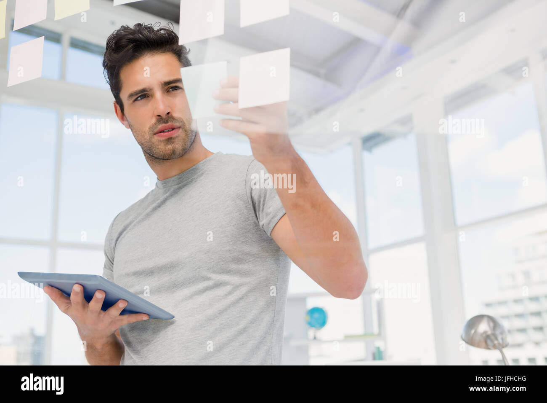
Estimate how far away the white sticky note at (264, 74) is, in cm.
54.0
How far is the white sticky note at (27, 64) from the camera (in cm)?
77.6
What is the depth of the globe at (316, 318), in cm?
158.5
